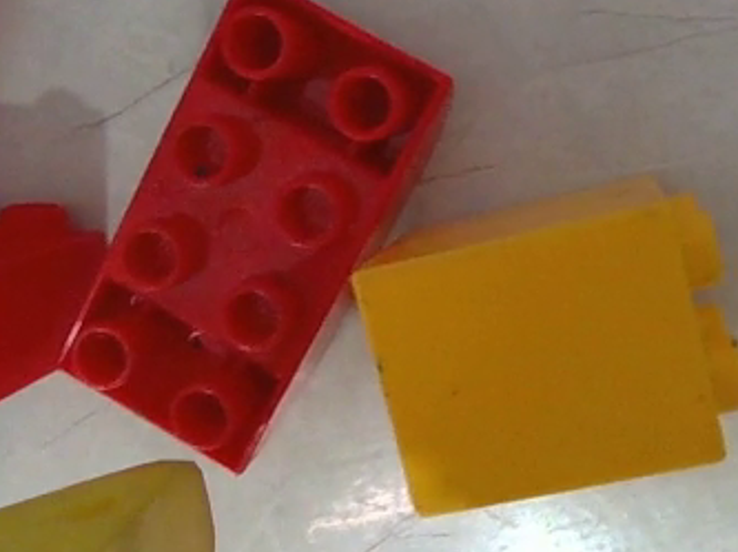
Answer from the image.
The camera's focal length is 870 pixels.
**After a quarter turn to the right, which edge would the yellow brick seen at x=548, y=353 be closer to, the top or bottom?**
bottom

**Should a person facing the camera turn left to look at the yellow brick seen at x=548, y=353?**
yes

